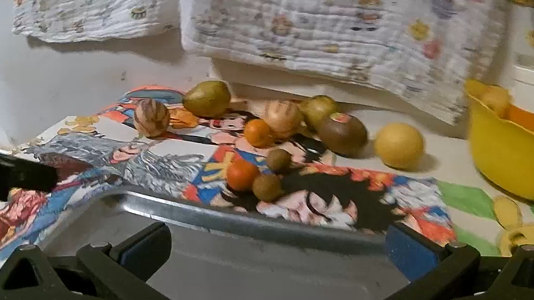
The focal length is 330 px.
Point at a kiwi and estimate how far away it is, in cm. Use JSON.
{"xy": [341, 130], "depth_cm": 39.5}
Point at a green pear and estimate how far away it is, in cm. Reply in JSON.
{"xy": [207, 97], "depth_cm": 47.4}
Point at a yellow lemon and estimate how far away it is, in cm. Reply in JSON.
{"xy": [399, 146], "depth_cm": 37.0}
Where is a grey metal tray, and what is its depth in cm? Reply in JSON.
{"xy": [195, 208], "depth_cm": 28.2}
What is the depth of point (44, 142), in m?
0.36
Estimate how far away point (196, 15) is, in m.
0.43
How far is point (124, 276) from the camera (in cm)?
7.0
